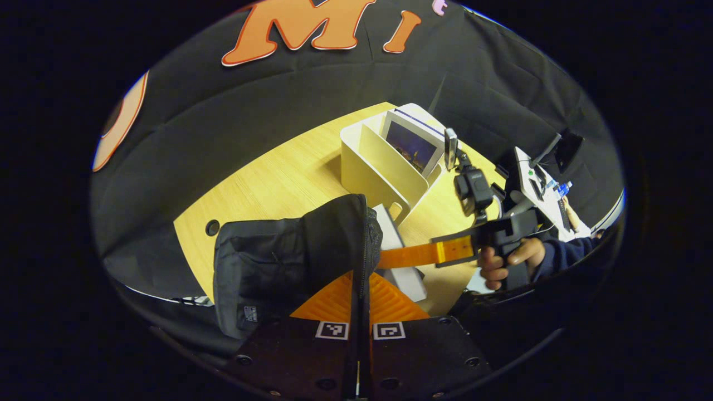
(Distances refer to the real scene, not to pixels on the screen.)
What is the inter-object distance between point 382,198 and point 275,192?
1.034ft

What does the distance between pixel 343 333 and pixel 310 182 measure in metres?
0.51

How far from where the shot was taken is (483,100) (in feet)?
2.39

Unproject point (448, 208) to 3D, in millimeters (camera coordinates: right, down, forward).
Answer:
(319, 16, 553)

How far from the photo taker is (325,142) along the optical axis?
622 mm

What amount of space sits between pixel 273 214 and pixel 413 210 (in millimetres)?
415

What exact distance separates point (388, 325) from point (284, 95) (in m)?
0.56

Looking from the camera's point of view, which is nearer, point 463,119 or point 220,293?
point 220,293

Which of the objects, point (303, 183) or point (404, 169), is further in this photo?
point (303, 183)

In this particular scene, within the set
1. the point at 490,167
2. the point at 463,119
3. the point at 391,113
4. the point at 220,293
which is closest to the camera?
the point at 220,293

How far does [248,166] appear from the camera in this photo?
1.719 feet

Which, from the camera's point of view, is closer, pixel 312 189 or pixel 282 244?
pixel 282 244

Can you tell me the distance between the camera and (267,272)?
1.081 feet

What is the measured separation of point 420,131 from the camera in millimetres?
363

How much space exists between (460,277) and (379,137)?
0.50 meters

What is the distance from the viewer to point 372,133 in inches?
16.08

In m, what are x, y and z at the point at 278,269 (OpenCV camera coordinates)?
(-0.168, 0.161, 0.340)

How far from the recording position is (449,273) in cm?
43.4

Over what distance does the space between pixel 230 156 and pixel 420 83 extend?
0.89m

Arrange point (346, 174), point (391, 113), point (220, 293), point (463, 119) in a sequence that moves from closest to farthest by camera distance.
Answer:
point (220, 293)
point (391, 113)
point (346, 174)
point (463, 119)

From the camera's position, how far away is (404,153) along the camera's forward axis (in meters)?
0.45

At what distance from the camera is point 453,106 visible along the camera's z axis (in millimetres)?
840

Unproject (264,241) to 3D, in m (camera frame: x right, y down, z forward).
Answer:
(-0.204, 0.095, 0.358)
